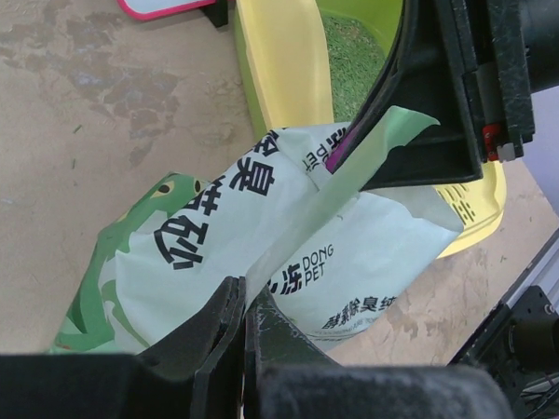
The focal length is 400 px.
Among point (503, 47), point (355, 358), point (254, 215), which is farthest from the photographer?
point (355, 358)

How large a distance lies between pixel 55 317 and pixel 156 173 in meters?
0.153

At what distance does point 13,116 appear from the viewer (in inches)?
13.34

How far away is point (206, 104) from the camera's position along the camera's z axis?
0.431m

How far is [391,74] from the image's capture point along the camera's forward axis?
0.185 m

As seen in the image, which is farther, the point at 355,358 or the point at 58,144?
the point at 355,358

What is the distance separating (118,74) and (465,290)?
484 millimetres

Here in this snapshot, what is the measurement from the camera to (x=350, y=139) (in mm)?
218

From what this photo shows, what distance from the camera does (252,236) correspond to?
0.674 ft

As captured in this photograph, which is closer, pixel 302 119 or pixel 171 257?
pixel 171 257

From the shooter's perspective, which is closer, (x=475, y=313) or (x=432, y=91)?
(x=432, y=91)

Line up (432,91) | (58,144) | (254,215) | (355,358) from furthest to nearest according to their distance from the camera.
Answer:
(355,358)
(58,144)
(254,215)
(432,91)

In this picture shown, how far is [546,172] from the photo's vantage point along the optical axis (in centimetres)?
68.3

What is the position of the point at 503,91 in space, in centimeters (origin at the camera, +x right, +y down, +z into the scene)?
(9.2, -4.8, 16.6)

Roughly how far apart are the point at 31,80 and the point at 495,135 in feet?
1.229

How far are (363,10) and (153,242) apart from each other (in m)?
0.501

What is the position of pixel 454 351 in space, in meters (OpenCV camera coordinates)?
(0.209, 0.170, 0.481)

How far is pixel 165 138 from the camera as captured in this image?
397 millimetres

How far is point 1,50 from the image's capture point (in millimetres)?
351

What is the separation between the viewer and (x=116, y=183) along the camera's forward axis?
0.362 meters

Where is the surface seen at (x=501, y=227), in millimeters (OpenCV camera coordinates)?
(327, 27, 596)

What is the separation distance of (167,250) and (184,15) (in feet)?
1.175

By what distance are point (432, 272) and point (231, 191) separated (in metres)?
0.375
